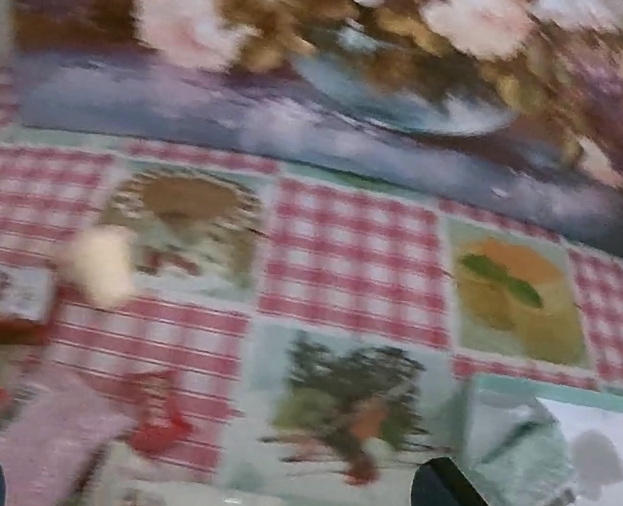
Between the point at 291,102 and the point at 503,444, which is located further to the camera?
the point at 291,102

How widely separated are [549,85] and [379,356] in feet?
0.797

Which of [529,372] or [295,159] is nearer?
[529,372]

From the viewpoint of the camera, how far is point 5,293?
23.5 cm

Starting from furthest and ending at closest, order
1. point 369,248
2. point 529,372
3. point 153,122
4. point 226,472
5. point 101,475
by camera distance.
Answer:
point 153,122 → point 369,248 → point 529,372 → point 226,472 → point 101,475

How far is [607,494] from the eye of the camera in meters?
0.247

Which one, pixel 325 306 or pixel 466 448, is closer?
pixel 466 448

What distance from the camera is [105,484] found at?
0.622ft

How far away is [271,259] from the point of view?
315 mm

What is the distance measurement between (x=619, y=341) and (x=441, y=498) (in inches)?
12.80

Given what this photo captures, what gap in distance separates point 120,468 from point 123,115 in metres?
0.279

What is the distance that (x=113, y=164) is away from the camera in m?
0.352

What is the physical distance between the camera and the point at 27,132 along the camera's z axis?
1.212 feet

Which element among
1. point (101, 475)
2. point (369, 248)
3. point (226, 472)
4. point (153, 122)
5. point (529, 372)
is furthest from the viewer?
point (153, 122)

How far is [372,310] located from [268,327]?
6.8cm

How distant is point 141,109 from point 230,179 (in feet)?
0.310

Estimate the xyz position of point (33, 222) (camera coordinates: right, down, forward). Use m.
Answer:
(-0.192, -0.026, 0.303)

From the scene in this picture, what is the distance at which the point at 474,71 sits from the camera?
0.332 metres

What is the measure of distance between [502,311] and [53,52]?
1.289 ft

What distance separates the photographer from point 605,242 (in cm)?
39.5

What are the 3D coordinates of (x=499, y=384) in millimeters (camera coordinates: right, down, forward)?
(109, 69, 257)

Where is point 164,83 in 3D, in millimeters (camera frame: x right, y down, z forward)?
(-107, -133, 351)

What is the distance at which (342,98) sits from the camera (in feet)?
1.157
